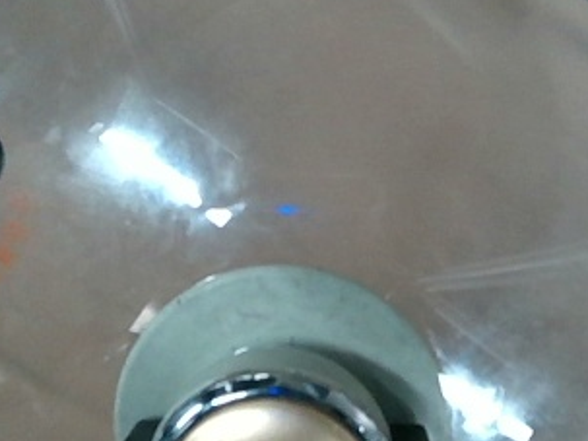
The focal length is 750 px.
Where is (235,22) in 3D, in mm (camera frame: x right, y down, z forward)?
(-19, -65, 245)

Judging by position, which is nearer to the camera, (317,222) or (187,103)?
(187,103)

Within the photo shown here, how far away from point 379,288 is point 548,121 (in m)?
0.084

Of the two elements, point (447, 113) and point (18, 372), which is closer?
point (18, 372)

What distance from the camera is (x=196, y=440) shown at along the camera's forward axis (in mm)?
134

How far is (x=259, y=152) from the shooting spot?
258 millimetres

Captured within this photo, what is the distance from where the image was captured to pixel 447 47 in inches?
10.07

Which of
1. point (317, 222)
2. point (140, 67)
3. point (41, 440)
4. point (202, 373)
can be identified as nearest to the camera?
point (202, 373)

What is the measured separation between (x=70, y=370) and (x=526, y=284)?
0.158 meters

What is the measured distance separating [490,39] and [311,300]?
0.137m

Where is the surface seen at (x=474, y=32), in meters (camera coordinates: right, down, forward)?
(0.062, -0.064, 0.253)

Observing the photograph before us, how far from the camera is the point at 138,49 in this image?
22.4cm

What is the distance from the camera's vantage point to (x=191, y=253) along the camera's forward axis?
24.3 centimetres

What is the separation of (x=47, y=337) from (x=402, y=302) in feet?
0.399

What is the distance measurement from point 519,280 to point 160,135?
134 millimetres

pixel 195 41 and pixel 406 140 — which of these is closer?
pixel 195 41

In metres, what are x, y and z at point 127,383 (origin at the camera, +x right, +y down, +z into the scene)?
(-0.035, 0.034, 0.161)

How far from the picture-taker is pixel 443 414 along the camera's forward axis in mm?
174

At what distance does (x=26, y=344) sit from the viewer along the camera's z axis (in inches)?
9.44

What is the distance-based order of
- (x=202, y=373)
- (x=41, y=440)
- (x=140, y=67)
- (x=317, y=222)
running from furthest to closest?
(x=317, y=222), (x=41, y=440), (x=140, y=67), (x=202, y=373)

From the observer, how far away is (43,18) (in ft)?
0.670

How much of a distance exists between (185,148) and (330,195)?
0.194 ft

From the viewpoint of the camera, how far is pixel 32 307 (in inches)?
9.27
